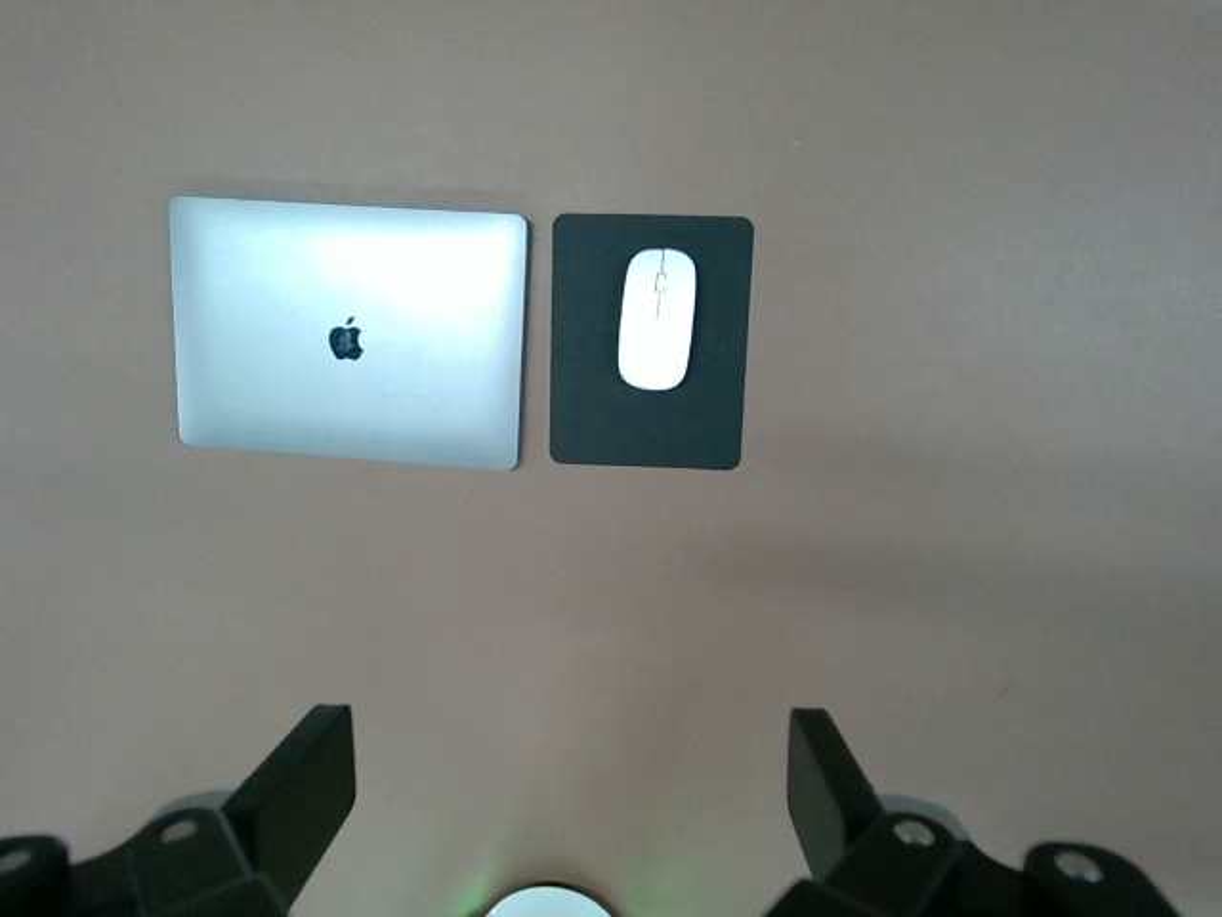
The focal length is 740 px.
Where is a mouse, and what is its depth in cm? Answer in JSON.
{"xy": [659, 281], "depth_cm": 60.1}
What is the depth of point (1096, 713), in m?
0.660
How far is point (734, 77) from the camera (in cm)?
57.7
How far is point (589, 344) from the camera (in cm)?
62.2
